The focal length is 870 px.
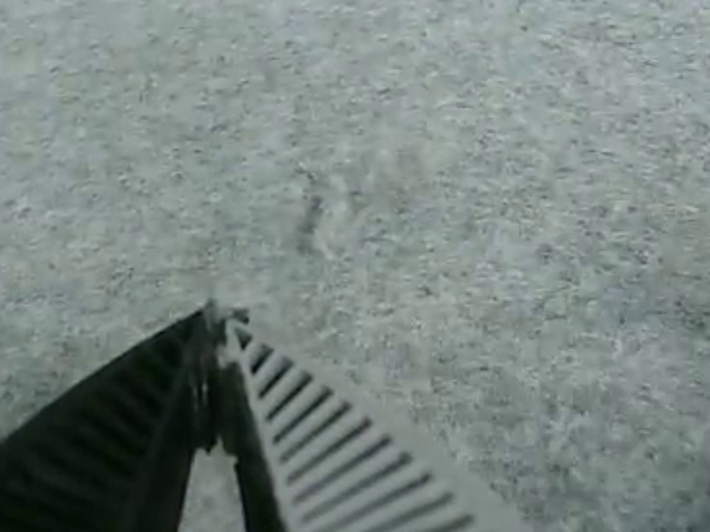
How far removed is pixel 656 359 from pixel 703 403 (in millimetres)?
17

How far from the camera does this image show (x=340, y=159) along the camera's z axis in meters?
0.324

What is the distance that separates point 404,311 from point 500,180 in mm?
72

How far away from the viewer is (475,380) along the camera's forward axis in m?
0.251

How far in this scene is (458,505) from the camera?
93 mm

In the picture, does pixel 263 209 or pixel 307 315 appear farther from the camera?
pixel 263 209

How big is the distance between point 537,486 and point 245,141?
170mm

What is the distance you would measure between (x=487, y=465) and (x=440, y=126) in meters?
0.149

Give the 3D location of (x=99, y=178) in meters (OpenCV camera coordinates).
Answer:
(-0.096, -0.033, 0.318)

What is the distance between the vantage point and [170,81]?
36.5 centimetres

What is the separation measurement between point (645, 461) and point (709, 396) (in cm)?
3.0

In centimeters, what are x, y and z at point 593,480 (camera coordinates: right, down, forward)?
(5.8, 5.3, 23.0)

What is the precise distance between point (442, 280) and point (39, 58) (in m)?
0.224

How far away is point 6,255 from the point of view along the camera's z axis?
28.9 centimetres

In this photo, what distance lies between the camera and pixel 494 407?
245 mm

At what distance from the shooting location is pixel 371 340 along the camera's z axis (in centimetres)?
26.2

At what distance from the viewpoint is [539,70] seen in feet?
1.196

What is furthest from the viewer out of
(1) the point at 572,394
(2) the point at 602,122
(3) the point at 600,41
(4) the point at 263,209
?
(3) the point at 600,41

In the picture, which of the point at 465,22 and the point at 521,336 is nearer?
the point at 521,336

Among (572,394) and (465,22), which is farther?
(465,22)

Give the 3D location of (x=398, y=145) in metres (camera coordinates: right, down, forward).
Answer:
(0.016, -0.046, 0.329)

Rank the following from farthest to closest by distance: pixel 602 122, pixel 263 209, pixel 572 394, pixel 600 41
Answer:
1. pixel 600 41
2. pixel 602 122
3. pixel 263 209
4. pixel 572 394

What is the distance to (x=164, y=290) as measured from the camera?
0.276 meters
